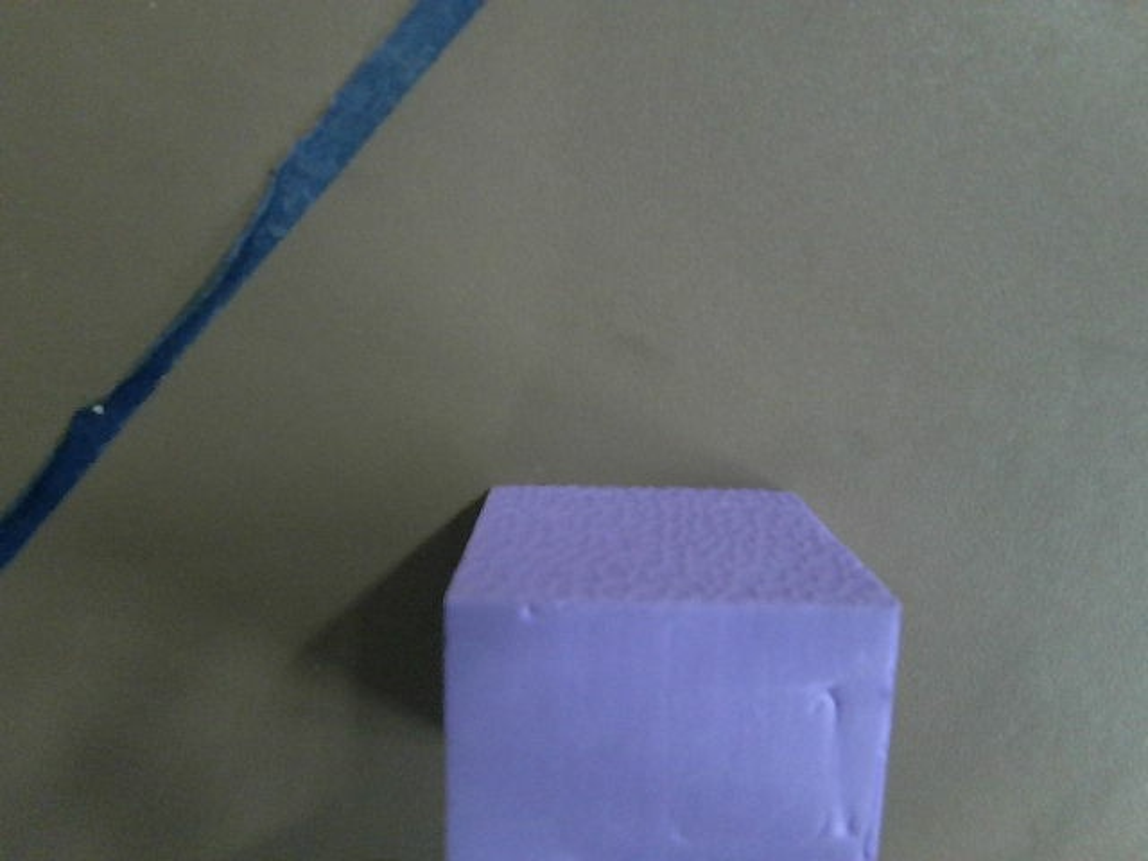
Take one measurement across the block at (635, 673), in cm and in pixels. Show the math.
Physical span ≈ 6.2 cm
Edge pixels: (447, 673), (894, 673)
Apparent span = 894 - 447 = 447 px
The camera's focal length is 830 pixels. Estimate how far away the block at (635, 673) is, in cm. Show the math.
Depth = focal length × physical span / apparent span = 830 × 6.2 / 447 = 11.5 cm
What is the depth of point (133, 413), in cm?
16.7
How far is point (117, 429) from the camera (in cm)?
16.8
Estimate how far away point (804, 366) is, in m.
0.16
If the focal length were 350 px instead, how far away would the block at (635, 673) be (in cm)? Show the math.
Depth = focal length × physical span / apparent span = 350 × 6.2 / 447 = 4.9 cm
